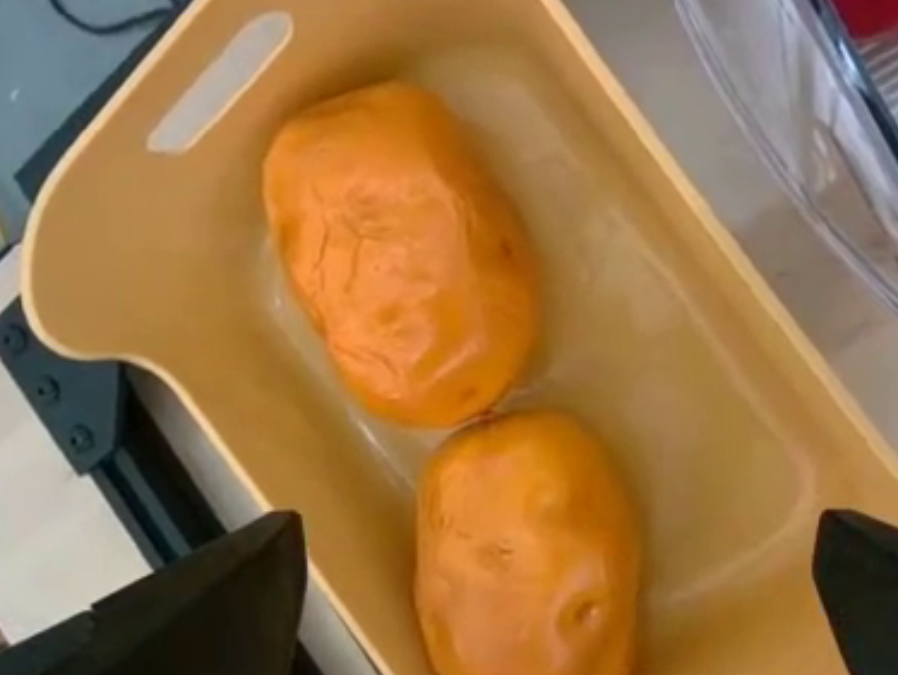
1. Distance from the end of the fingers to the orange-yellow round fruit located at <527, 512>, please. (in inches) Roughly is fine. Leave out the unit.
4
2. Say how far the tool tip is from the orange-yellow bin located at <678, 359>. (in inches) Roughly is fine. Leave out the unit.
5
